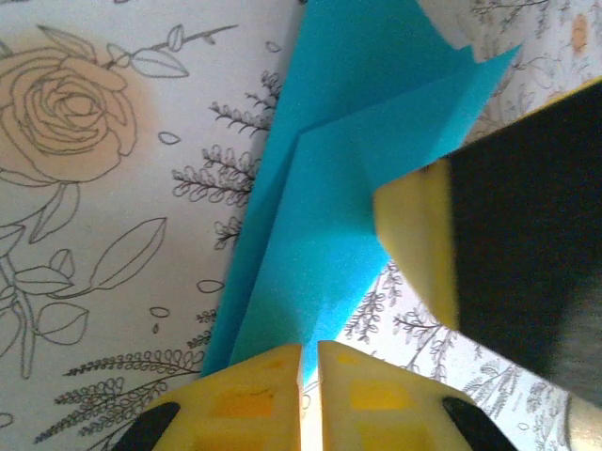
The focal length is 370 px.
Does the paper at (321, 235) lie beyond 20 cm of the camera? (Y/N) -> N.
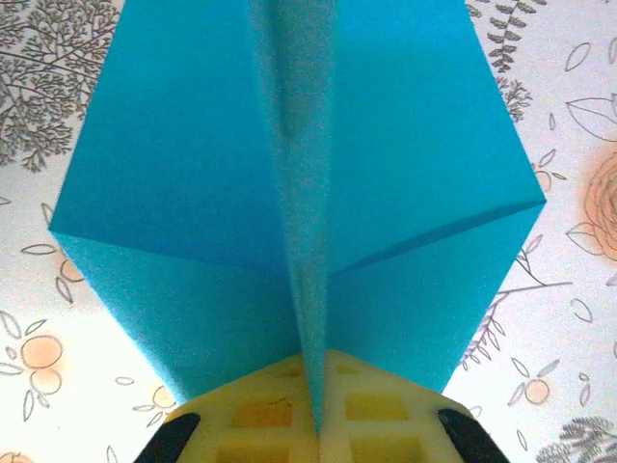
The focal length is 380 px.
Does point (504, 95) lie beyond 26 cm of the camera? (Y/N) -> N.
